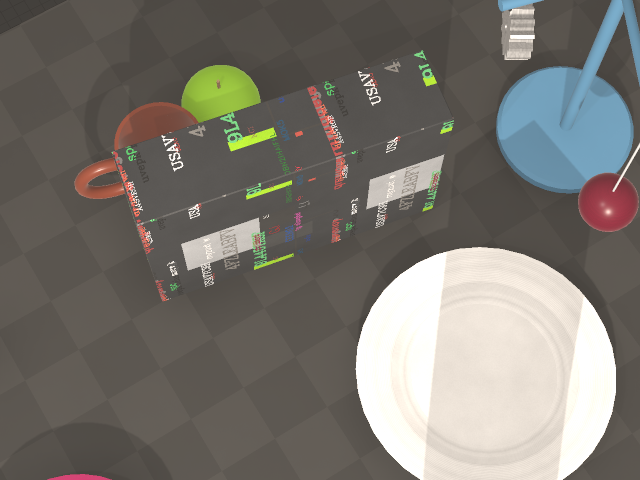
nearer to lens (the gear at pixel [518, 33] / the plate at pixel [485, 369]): The gear.
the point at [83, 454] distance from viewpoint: 939 millimeters.
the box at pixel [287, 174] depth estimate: 848 millimeters.
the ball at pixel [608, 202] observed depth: 871 millimeters.
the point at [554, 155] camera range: 1014 millimeters.
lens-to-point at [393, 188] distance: 941 millimeters.
